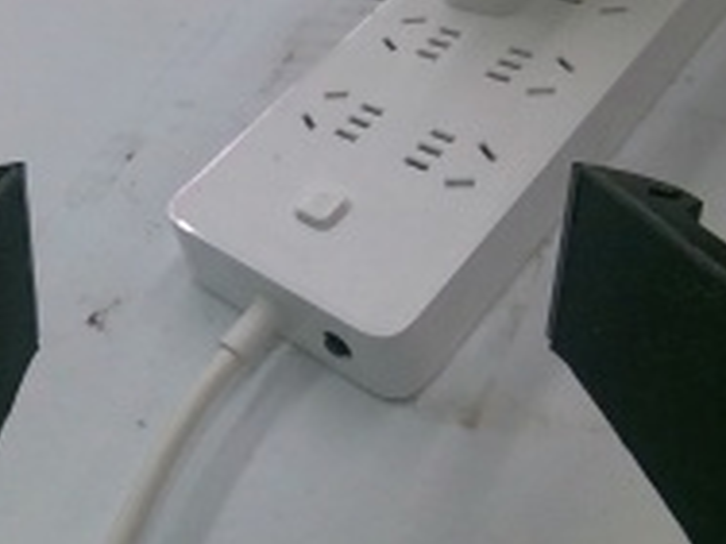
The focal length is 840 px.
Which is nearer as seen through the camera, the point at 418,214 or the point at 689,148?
the point at 418,214

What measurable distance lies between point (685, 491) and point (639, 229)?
2.8 cm

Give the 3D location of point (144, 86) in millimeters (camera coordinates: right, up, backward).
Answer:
(-90, 76, -332)

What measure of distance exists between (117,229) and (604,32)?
0.554 feet

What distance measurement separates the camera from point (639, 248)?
9.9 cm

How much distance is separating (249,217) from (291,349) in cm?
4.0

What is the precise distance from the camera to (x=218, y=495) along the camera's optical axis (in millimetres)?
218

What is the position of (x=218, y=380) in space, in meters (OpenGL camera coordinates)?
(-0.039, -0.029, -0.225)

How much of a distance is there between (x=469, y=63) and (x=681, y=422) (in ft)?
0.621

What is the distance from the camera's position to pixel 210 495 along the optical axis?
21.8 cm

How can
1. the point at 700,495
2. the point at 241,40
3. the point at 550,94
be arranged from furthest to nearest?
the point at 241,40, the point at 550,94, the point at 700,495

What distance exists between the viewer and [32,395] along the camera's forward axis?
0.244 meters

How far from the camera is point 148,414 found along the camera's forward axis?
0.236 metres

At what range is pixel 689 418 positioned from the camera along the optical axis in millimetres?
91

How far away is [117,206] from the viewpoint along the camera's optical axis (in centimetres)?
29.1

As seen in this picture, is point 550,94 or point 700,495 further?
point 550,94

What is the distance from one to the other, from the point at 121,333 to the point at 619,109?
0.164m

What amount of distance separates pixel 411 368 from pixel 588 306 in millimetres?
107

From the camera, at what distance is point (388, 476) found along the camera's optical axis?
0.711 ft

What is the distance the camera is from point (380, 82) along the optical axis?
26.5cm

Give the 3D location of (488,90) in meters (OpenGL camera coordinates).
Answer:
(0.036, 0.054, -0.256)

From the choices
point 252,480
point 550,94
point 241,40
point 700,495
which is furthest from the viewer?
point 241,40

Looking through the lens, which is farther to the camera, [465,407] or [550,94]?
[550,94]
